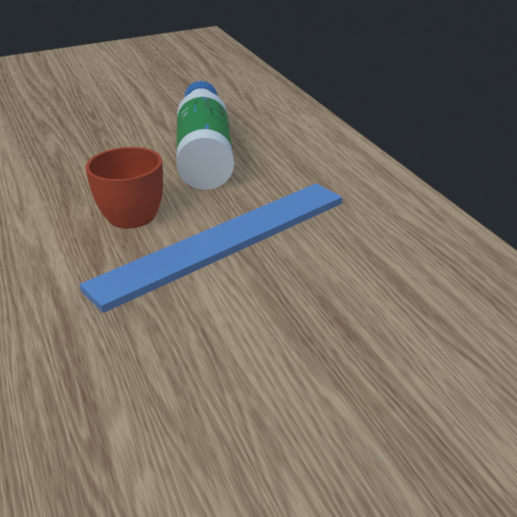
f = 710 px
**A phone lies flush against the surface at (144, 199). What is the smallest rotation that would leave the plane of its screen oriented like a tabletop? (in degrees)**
82 degrees

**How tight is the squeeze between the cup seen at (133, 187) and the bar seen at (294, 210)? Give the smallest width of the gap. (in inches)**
1.4 inches

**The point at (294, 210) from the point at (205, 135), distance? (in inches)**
3.4 inches

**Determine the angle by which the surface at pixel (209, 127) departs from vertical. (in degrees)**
76 degrees

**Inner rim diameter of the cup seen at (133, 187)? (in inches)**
1.8 inches

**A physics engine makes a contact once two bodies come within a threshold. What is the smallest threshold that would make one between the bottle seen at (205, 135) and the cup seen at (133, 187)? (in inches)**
0.9 inches

